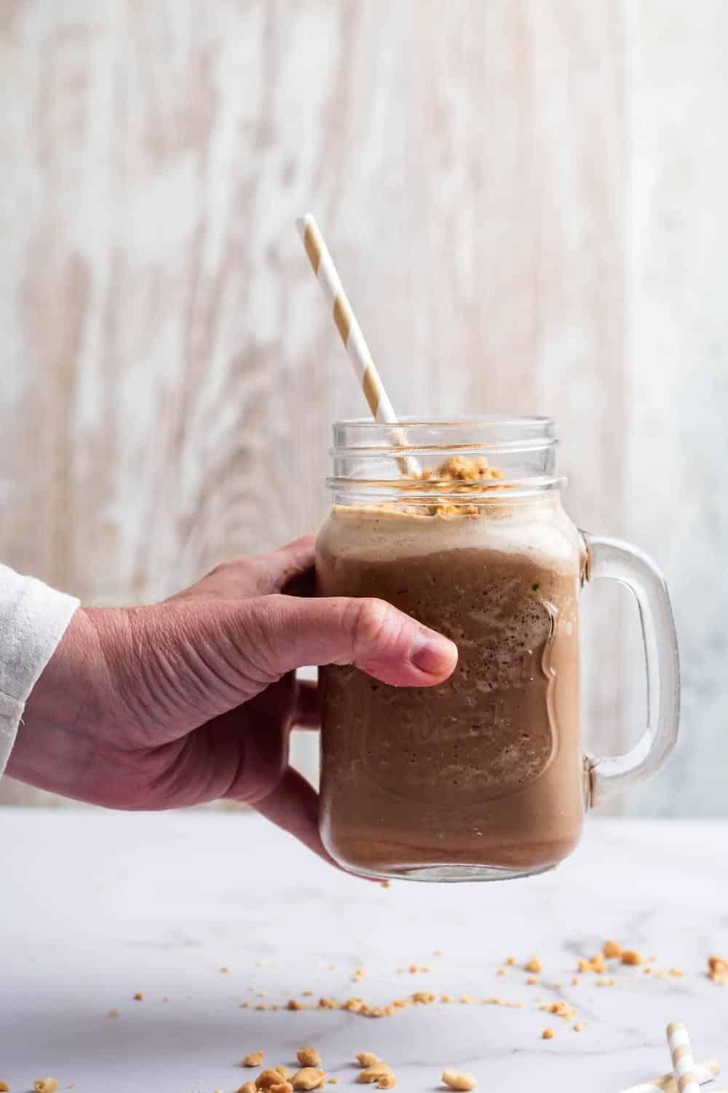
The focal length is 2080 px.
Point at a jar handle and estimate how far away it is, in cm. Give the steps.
Location: (656, 666)
Opposite edges: (636, 548), (643, 780)
Apparent size = √((643 - 636)² + (780 - 548)²) = 232 px
True size ≈ 7.0 cm
Distance from the camera = focal length × true size / apparent size = 2080 × 7.0 / 232 = 62.8 cm
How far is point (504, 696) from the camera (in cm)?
58.5
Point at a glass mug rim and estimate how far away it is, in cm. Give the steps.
Location: (435, 445)
Opposite edges: (333, 458), (555, 454)
Apparent size = √((555 - 333)² + (458 - 454)²) = 222 px
True size ≈ 6.5 cm
Distance from the camera = focal length × true size / apparent size = 2080 × 6.5 / 222 = 60.9 cm
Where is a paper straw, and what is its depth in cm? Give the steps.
Location: (351, 332)
Opposite edges: (303, 216), (411, 474)
Apparent size = √((411 - 303)² + (474 - 216)²) = 280 px
True size ≈ 8.3 cm
Distance from the camera = focal length × true size / apparent size = 2080 × 8.3 / 280 = 61.7 cm
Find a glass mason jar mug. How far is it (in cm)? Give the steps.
Location: (509, 646)
Opposite edges: (464, 420), (480, 879)
Apparent size = √((480 - 464)² + (879 - 420)²) = 459 px
True size ≈ 13.0 cm
Distance from the camera = focal length × true size / apparent size = 2080 × 13.0 / 459 = 58.9 cm
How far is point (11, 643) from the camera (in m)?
0.60
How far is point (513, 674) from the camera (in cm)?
58.6
